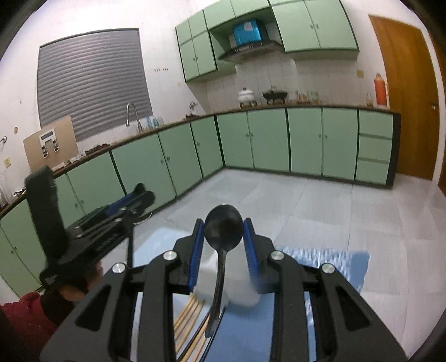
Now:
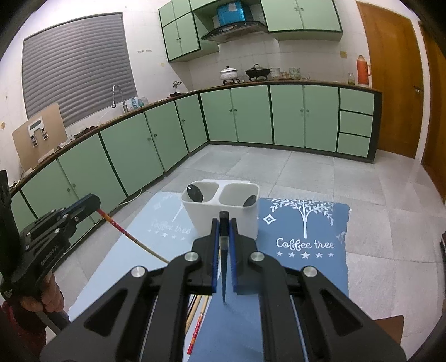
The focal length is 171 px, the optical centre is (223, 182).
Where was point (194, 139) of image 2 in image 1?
[209, 164]
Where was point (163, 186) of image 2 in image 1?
[175, 211]
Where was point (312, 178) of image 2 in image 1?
[329, 209]
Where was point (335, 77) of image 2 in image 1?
[353, 99]
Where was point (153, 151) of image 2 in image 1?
[165, 174]
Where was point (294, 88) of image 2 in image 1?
[312, 112]
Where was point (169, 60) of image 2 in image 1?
[186, 80]
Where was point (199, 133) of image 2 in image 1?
[214, 157]
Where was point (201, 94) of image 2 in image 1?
[218, 116]
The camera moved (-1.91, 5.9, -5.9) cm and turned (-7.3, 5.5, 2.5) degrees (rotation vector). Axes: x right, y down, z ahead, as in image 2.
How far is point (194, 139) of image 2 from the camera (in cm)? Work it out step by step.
Same point in image 1: (209, 164)
Lens distortion: small
Corrected for the turn = (209, 164) rotated by (7.3, -5.5, -2.5) degrees = (190, 142)
Disparity in x = 190 - 194 = -4 px, too small to triangulate
Depth ≈ 210.4 cm
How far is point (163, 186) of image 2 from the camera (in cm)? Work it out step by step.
Same point in image 1: (175, 211)
Lens distortion: small
Corrected for the turn = (175, 211) rotated by (7.3, -5.5, -2.5) degrees = (158, 192)
Disparity in y = 192 - 186 = 6 px, too small to triangulate
Depth ≈ 162.6 cm
